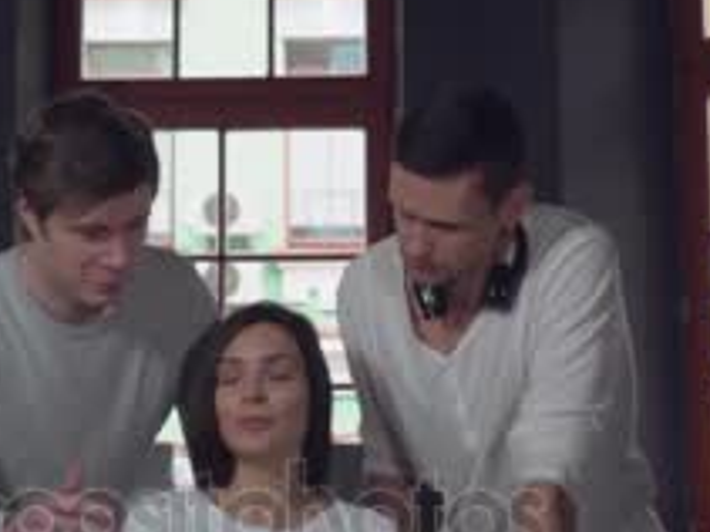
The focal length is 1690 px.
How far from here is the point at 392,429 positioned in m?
2.37

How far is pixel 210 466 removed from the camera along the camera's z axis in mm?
2145

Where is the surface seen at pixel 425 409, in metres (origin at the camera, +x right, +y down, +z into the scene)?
(0.10, 0.20, 2.31)

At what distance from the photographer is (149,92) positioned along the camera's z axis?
4148mm

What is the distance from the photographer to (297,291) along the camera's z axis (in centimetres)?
414

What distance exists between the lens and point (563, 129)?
3917mm

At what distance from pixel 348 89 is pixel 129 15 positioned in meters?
0.58

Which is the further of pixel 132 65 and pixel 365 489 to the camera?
pixel 132 65

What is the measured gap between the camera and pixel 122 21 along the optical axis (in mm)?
4201

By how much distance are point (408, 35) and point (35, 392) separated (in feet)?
5.83

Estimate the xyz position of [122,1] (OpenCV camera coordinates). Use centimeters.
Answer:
(-58, -66, 421)

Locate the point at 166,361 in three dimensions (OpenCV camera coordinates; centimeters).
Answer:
(-28, 14, 246)

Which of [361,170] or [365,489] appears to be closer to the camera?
[365,489]

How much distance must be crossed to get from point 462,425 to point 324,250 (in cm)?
187

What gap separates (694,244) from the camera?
161 inches

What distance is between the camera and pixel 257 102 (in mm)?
4142

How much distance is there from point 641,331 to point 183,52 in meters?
1.30

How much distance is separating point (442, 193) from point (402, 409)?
33 centimetres

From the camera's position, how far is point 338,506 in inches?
84.0

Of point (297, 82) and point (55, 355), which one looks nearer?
point (55, 355)

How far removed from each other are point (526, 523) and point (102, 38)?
96.0 inches
